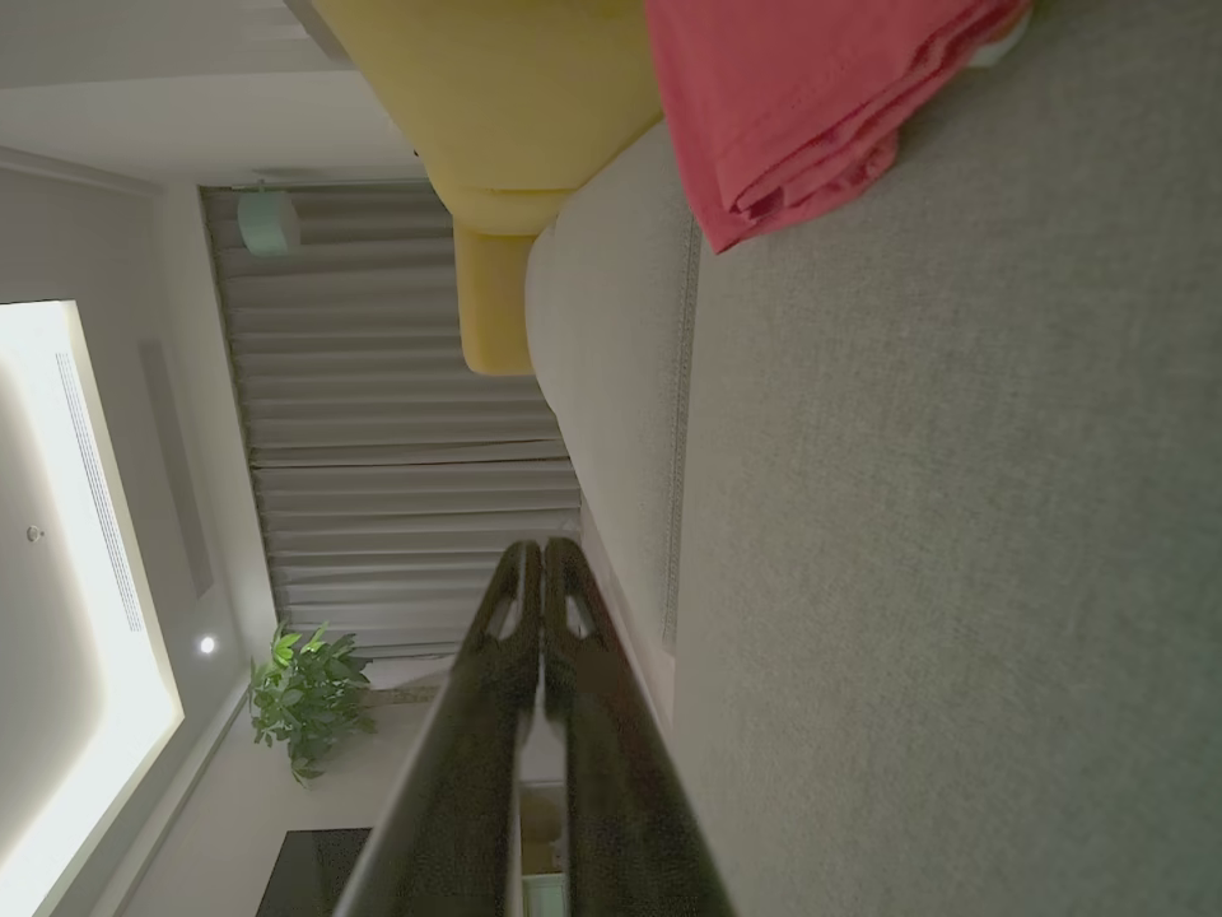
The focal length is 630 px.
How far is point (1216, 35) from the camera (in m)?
0.091
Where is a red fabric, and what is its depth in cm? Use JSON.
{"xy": [798, 78], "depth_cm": 15.3}
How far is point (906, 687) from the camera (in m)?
0.173
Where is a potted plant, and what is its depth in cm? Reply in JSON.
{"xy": [307, 689], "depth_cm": 348.9}
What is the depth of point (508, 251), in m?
2.659
